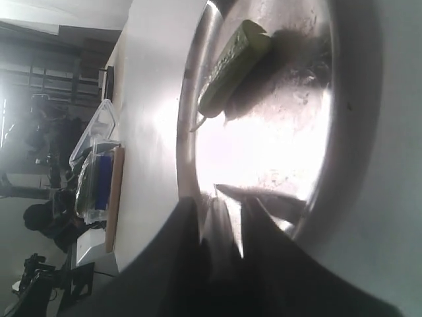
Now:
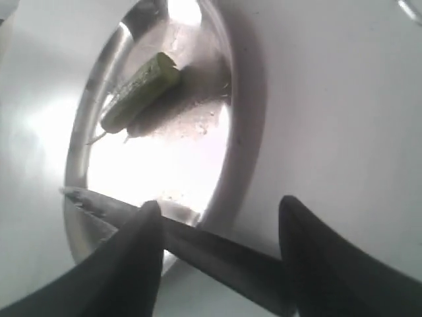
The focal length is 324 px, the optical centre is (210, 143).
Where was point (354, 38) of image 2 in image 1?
out of view
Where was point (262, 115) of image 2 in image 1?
[378, 69]
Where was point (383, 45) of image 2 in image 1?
out of view
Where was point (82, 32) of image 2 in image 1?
[179, 23]
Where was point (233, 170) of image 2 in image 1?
[344, 144]
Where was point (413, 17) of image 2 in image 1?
out of view
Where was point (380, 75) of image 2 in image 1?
out of view
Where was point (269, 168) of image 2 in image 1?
[393, 138]
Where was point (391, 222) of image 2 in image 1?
out of view
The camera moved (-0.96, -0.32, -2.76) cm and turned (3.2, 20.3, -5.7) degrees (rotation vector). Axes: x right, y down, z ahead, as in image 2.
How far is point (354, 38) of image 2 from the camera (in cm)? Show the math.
Match in image 1: out of view, so can't triangulate
Estimated depth ≈ 17.7 cm
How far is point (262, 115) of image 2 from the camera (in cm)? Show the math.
Match in image 1: (378, 69)
Lens distortion: small
Without the rotation = (378, 69) rotated by (-3.2, -20.3, 5.7) degrees = (254, 105)
Parallax in y = 105 − 115 = -10 px
Pixels from centre = 105 − 143 = -38 px
Depth = (focal length × move down − pixels from centre × move ahead) / parallax = (324 × (-0.32) − (-38) × (-2.76)) / (-10) = (-103.68 − 104.88) / (-10) = -208.56 / (-10) = 20.9 cm
